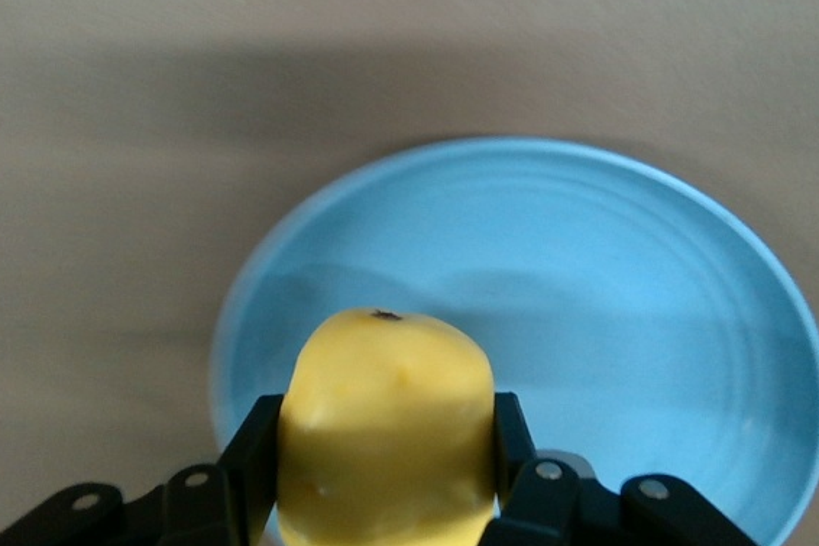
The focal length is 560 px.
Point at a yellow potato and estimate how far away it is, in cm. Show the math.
Location: (387, 478)
Opposite edges: (279, 435), (491, 435)
Apparent size = 491 − 279 = 212 px
Actual size ≈ 5.3 cm
Depth = focal length × actual size / apparent size = 560 × 5.3 / 212 = 14.0 cm
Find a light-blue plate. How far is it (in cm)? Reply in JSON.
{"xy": [650, 333], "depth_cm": 19.0}
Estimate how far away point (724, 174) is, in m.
0.177
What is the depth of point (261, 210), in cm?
20.3
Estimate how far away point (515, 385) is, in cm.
20.4
